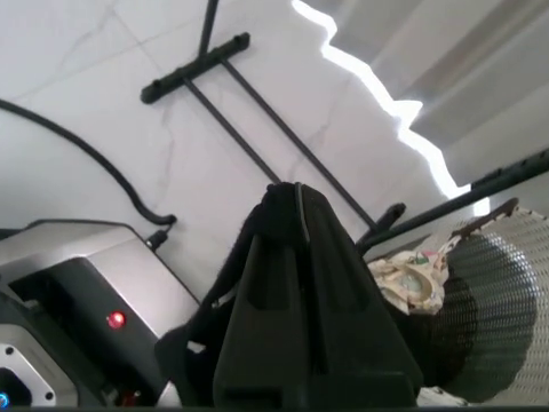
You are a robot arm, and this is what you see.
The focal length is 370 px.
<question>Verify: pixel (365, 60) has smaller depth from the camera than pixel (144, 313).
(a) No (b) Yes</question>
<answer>(a)</answer>
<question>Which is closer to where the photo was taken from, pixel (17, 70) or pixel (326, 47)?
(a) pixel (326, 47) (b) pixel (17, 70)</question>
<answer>(b)</answer>
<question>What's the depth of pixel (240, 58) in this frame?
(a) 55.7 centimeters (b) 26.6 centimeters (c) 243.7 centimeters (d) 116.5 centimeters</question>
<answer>(d)</answer>
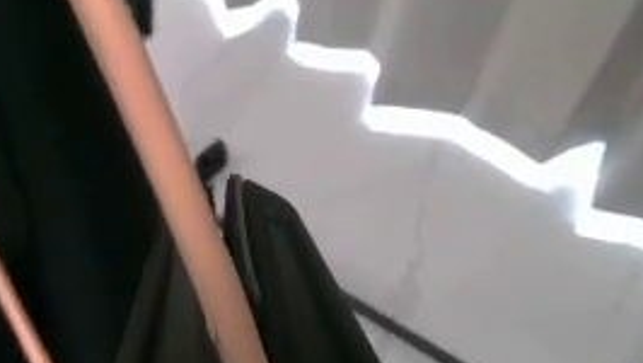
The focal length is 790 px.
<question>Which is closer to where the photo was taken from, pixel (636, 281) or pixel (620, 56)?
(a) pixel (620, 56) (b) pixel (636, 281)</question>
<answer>(a)</answer>
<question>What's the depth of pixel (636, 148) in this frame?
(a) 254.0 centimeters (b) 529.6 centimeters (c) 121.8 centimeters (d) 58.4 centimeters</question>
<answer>(c)</answer>
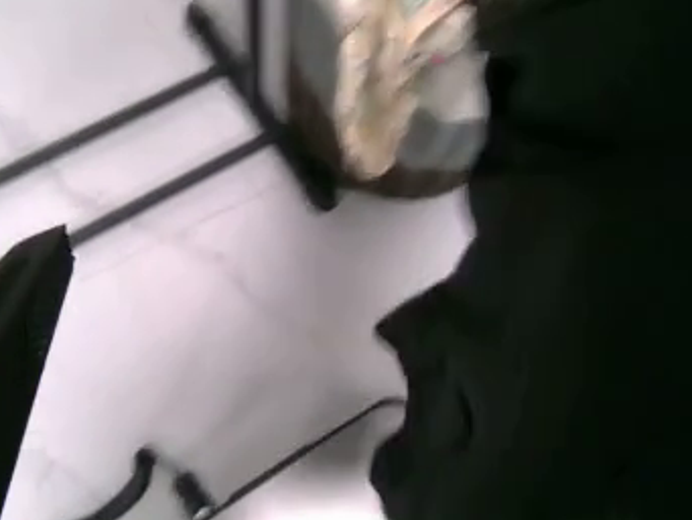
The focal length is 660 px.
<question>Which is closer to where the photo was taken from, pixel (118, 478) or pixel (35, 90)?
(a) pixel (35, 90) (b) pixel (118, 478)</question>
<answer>(b)</answer>
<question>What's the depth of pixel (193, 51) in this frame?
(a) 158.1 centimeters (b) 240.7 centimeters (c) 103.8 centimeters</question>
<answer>(c)</answer>
